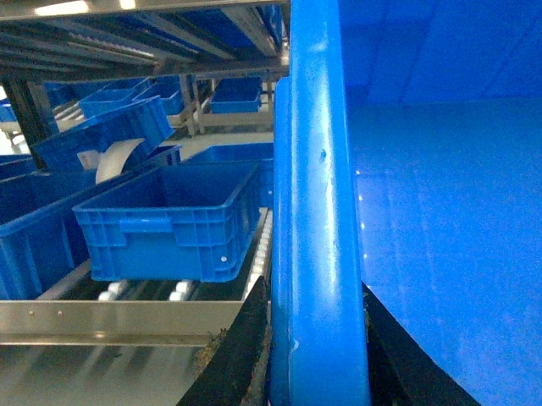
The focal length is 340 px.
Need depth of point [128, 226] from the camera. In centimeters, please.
Approximately 64.1 cm
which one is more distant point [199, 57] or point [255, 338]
Point [199, 57]
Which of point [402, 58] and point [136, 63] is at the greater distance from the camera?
Point [136, 63]
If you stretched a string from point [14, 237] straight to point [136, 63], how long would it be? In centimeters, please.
Approximately 82.4 cm
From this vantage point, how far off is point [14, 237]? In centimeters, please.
Approximately 61.1 cm
